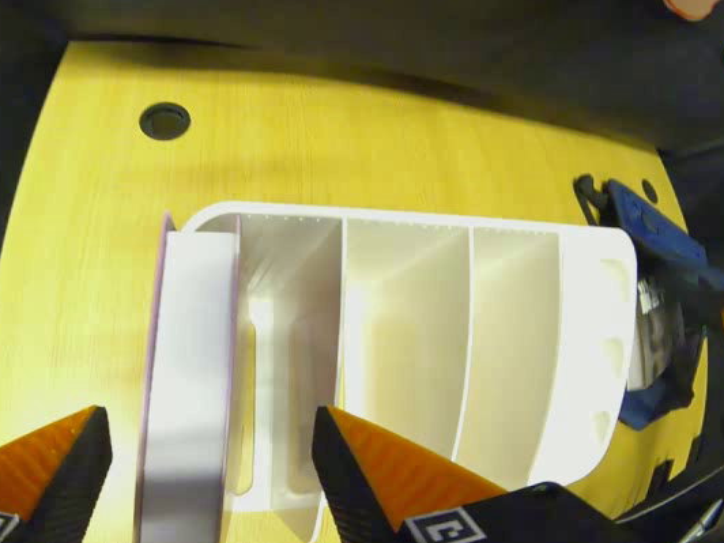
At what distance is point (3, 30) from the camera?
267 mm

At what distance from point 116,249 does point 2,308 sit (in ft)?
0.418

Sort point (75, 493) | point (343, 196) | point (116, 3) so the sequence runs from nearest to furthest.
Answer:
point (75, 493) → point (116, 3) → point (343, 196)

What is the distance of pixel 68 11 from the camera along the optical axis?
0.934 ft

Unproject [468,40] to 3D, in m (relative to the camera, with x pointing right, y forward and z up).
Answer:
(0.133, 0.395, 0.264)

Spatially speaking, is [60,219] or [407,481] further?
[60,219]

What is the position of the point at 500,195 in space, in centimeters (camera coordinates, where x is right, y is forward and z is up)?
(18.6, 54.8, 10.6)

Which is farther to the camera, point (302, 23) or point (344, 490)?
point (302, 23)

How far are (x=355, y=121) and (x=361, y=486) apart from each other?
471 mm

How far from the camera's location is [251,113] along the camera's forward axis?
0.445 metres

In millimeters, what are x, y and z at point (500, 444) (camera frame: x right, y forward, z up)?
(127, 332, -162)

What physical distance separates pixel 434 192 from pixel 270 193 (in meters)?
0.198

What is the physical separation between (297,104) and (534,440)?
458 mm

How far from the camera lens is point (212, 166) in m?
0.412

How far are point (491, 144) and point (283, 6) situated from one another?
1.158 feet

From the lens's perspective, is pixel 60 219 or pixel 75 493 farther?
pixel 60 219

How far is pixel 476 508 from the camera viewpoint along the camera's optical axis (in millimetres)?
83

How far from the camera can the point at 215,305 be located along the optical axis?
0.158 m

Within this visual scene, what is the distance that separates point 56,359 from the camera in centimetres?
29.7

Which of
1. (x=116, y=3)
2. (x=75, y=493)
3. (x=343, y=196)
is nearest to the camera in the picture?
(x=75, y=493)

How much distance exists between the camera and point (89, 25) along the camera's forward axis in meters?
0.319

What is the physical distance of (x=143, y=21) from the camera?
13.05 inches

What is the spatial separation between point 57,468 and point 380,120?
1.687ft
